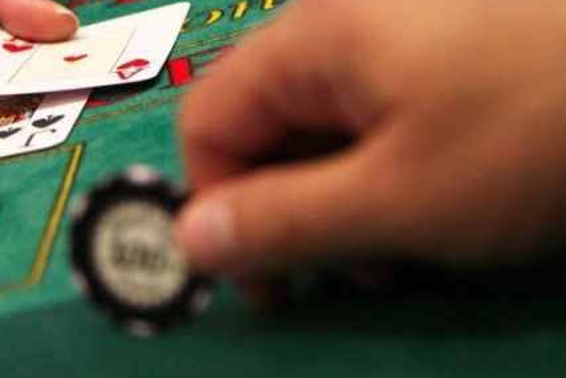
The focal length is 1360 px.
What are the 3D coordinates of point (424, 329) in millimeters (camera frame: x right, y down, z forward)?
(103, 102, 1005)

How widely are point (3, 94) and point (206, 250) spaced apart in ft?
2.24

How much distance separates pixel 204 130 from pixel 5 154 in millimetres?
505

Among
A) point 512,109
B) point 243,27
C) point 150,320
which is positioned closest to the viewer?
point 512,109

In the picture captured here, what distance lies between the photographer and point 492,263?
987 millimetres

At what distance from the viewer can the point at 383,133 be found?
943 millimetres

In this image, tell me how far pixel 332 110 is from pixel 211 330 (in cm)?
20

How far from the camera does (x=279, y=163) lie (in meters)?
1.10

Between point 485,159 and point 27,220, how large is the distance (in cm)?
58

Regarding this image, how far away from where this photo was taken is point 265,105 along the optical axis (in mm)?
1038

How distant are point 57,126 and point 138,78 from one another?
0.39 ft

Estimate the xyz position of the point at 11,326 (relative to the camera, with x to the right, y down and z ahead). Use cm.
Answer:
(-23, 12, 116)

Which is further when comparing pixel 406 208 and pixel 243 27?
pixel 243 27

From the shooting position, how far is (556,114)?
91 cm

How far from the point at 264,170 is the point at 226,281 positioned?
0.12 m

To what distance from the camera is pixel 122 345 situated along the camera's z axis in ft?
3.57

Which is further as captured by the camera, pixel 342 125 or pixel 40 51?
pixel 40 51

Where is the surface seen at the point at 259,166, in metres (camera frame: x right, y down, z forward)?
(-0.02, -0.02, 1.10)

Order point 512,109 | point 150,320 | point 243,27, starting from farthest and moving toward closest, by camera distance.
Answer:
1. point 243,27
2. point 150,320
3. point 512,109

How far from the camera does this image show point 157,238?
109 cm

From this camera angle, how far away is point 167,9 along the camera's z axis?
71.3 inches

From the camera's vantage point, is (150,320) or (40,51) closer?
(150,320)

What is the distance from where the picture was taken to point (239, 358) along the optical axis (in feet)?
3.39
